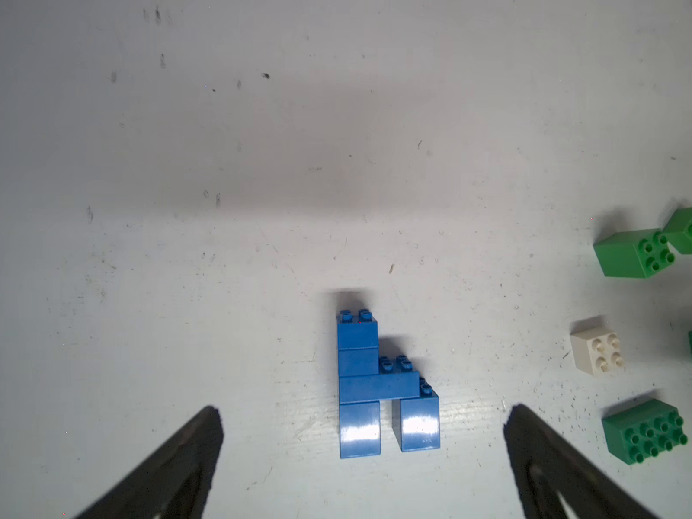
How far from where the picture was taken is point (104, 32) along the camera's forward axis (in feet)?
0.81

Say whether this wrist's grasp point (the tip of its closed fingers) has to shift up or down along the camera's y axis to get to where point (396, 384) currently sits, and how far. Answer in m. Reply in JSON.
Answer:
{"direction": "down", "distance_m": 0.042}

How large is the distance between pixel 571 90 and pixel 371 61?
20.3 centimetres

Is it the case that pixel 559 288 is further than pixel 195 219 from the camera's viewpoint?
Yes

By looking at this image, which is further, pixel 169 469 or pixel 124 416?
pixel 124 416

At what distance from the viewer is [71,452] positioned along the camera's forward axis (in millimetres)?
242

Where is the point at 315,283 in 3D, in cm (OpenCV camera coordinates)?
(-2.5, 1.9, 25.6)

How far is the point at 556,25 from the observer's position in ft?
0.90

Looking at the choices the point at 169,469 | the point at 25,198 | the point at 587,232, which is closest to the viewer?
the point at 169,469

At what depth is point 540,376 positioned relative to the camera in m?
0.27

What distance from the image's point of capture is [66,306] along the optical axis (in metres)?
0.24

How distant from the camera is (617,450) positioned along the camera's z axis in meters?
0.26

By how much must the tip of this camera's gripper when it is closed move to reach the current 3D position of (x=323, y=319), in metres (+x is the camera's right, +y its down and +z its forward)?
(-0.024, 0.000, 0.160)

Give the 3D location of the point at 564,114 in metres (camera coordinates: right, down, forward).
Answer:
(0.218, -0.135, 0.274)

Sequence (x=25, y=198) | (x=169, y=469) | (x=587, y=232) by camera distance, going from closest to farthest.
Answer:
(x=169, y=469) < (x=25, y=198) < (x=587, y=232)

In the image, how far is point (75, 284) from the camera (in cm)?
24.4

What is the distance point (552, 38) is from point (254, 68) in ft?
0.95

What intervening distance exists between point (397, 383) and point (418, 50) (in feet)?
0.91

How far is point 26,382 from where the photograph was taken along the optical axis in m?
0.24

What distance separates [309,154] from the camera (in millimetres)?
257

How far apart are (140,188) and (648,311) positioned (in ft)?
1.59

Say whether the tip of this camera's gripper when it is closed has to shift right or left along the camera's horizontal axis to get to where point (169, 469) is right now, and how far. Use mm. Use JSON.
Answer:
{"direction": "left", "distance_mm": 48}

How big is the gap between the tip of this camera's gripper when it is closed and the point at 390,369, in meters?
0.14

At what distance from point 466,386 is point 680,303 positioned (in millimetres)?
244

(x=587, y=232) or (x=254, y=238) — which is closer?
(x=254, y=238)

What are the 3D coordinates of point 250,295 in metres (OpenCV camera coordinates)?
(-0.080, 0.028, 0.253)

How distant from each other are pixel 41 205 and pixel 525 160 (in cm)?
41.7
